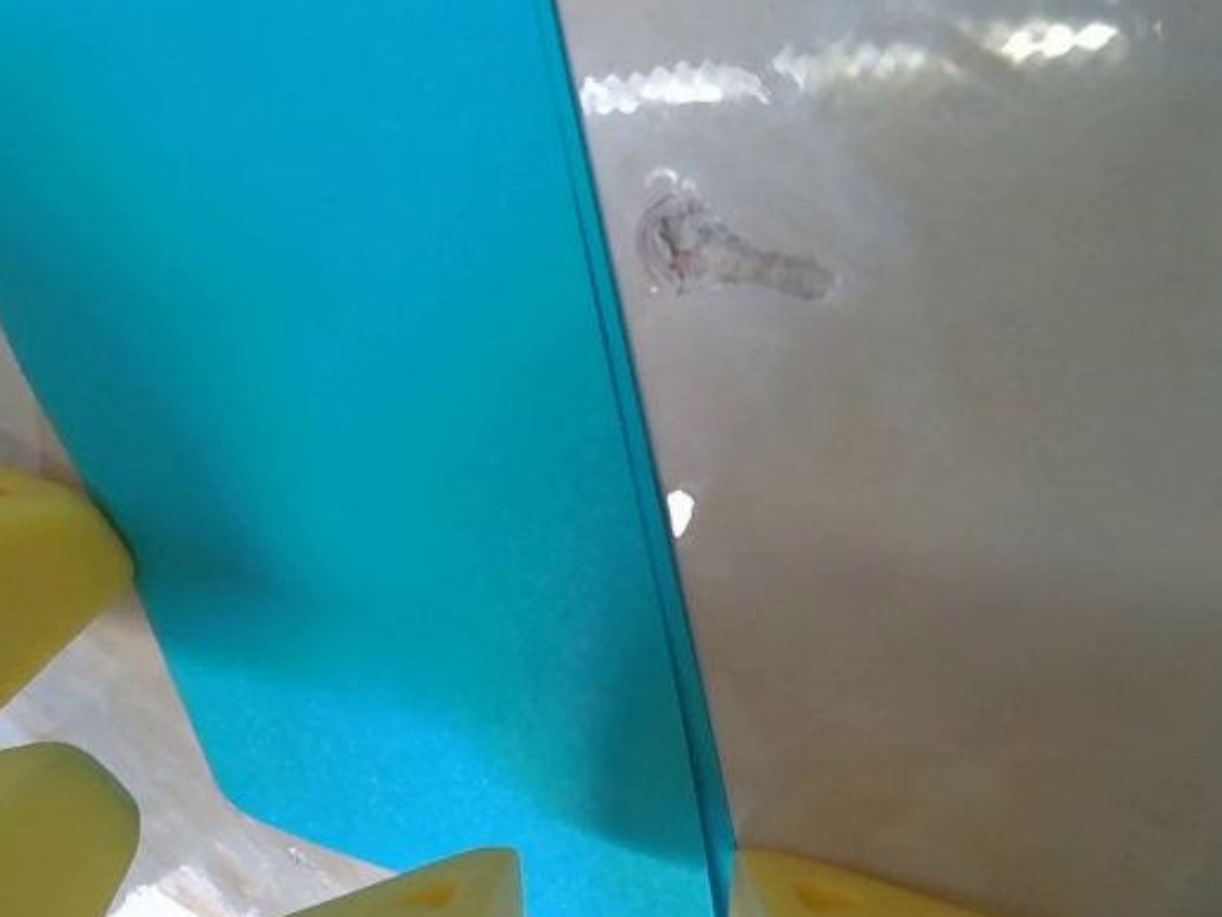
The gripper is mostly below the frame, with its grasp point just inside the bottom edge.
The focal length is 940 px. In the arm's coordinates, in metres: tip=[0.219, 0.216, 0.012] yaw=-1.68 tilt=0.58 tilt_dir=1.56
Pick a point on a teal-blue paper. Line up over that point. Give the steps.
Teal-blue paper: at (273, 209)
Going straight down, the gripper lands at: (655, 859)
Gap right in the picture ≈ -0.040 m
Gap up in the picture ≈ 0.062 m
Picture right, in the arm's axes = (cos(yaw), sin(yaw)) = (cos(-1.68), sin(-1.68)) = (-0.109, -0.994)
Picture up, in the arm's axes = (-sin(yaw), cos(yaw)) = (0.994, -0.109)
Move = gap right × picture right + gap up × picture up = -0.040 × (-0.109, -0.994) + 0.062 × (0.994, -0.109) = (0.066, 0.033) m
Target = tip + move = (0.219, 0.216) + (0.066, 0.033) = (0.285, 0.249) m
Length of the move = √(0.066² + 0.033²) = 0.074 m
Lined up already (within 0.02 m)? 0.074 ≥ 0.02, so no
